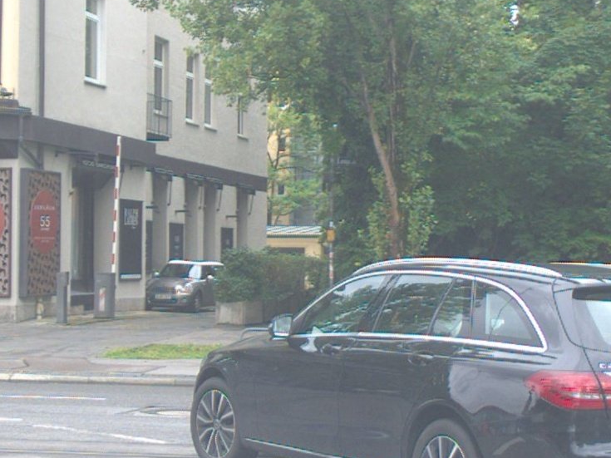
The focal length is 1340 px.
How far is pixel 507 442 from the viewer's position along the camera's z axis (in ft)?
22.3

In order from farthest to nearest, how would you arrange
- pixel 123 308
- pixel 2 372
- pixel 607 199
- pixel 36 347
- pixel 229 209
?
1. pixel 229 209
2. pixel 123 308
3. pixel 607 199
4. pixel 36 347
5. pixel 2 372

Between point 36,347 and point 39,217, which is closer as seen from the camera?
point 36,347

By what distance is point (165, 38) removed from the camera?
40970 mm

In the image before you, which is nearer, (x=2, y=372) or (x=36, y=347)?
(x=2, y=372)

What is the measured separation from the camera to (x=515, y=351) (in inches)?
272

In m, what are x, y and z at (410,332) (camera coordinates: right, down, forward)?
(0.61, 0.58, 7.90)

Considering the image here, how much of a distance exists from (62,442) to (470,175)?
62.1ft

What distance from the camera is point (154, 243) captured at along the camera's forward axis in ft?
136

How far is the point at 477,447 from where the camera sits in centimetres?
698

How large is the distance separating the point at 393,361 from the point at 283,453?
1571mm

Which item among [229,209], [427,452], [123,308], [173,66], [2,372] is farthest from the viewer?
[229,209]

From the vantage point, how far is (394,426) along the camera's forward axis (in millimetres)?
7683

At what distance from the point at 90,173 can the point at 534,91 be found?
1277cm

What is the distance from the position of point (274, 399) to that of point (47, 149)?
22912 millimetres

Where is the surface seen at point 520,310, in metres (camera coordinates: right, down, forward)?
(1.13, 0.41, 7.11)

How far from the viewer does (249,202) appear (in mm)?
49235

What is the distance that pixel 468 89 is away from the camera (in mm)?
25871

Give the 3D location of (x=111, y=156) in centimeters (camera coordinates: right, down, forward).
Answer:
(-499, -177, 3438)

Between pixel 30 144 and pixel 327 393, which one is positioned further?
pixel 30 144

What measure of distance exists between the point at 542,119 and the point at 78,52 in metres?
12.2

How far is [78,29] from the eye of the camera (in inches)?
1289

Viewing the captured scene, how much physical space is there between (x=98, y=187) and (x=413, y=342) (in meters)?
28.0
